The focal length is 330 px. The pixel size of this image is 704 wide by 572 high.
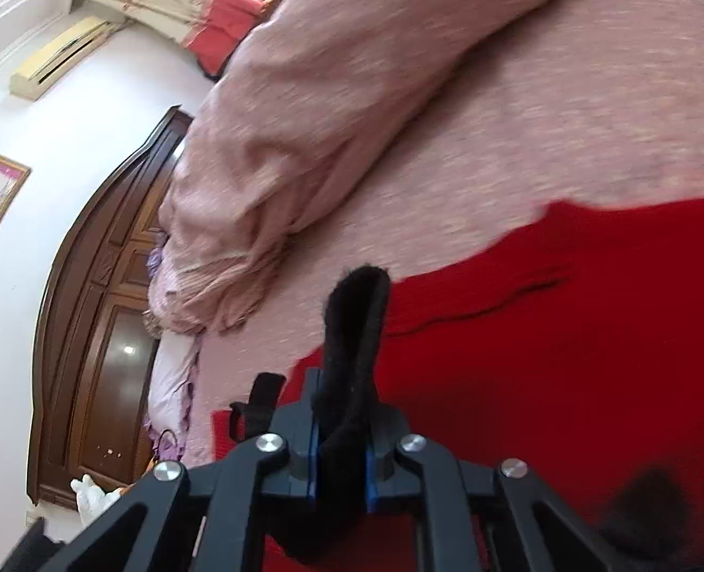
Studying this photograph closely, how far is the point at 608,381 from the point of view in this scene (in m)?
0.110

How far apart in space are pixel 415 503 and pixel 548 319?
0.125 meters

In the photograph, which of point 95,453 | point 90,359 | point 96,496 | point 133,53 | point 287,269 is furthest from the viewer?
point 133,53

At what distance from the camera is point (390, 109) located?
0.802 ft

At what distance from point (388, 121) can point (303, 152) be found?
80 mm

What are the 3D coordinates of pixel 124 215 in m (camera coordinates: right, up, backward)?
(-1.027, 0.330, -1.214)

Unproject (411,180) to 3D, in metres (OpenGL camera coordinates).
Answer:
(0.053, 0.093, -0.278)

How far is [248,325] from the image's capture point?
0.513 metres

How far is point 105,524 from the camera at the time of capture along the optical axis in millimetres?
39

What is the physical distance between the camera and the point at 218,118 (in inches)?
12.21

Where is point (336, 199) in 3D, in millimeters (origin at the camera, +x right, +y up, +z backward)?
(-16, 90, -335)

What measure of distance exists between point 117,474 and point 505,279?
130.1cm

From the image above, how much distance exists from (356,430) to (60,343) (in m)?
1.410

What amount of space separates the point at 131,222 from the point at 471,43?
1.493m

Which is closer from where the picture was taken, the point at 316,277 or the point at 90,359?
the point at 316,277

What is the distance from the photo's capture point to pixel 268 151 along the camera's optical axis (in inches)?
11.27

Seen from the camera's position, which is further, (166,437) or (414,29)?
(166,437)

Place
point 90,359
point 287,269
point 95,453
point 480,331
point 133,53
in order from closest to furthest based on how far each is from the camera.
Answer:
point 480,331 < point 287,269 < point 95,453 < point 90,359 < point 133,53

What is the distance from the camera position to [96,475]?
0.771 metres

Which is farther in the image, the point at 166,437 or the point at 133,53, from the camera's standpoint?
the point at 133,53

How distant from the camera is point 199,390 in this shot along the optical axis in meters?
0.646

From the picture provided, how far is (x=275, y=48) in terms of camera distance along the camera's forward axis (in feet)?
0.745

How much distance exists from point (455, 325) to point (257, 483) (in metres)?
0.162
